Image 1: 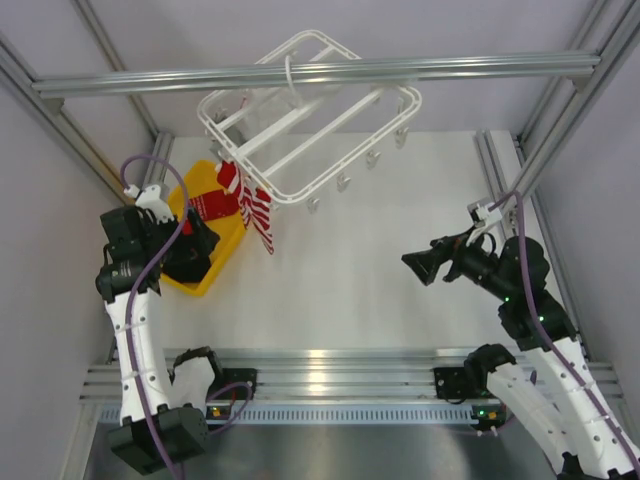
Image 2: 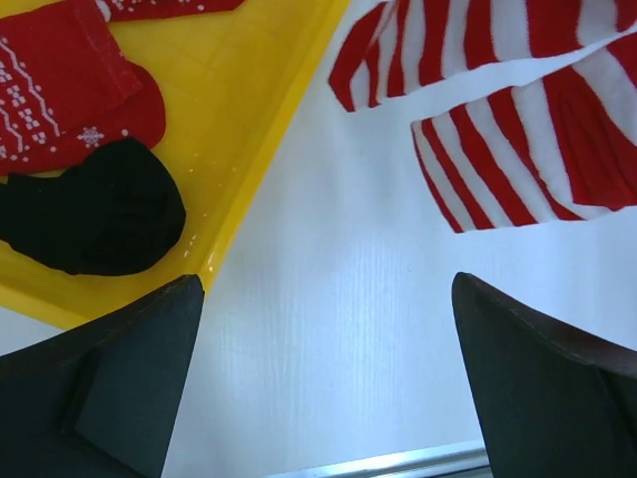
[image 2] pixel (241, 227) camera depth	14 inches.
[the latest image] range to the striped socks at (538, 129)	9 inches.
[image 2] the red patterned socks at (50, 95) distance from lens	12 inches.
